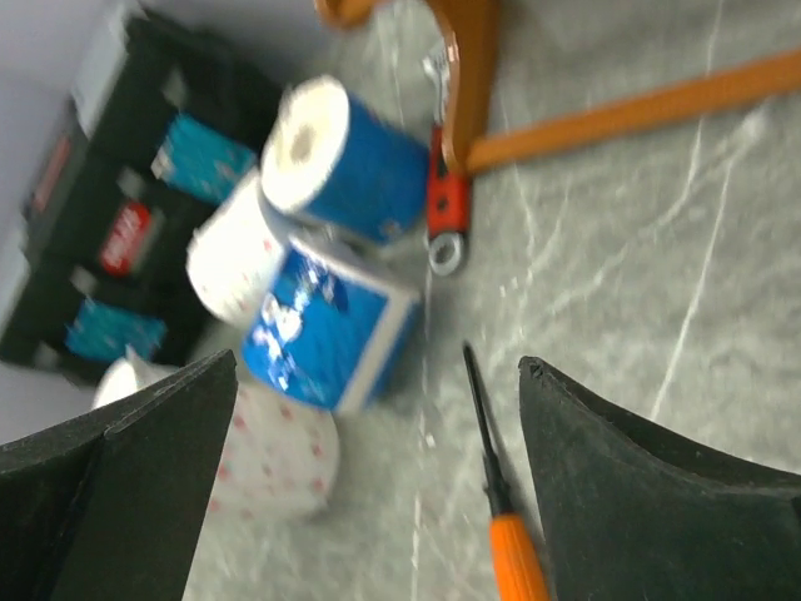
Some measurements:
<question>On which side of the white paper towel roll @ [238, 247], left or right as the camera sees it, should a brace go so it doesn't tip when the gripper pulls it sideways?</question>
<answer>Right.</answer>
<question>To slide the white paper towel roll to the nearest side edge of the photo, which way should it move, right or left?</question>
<answer>Left.</answer>
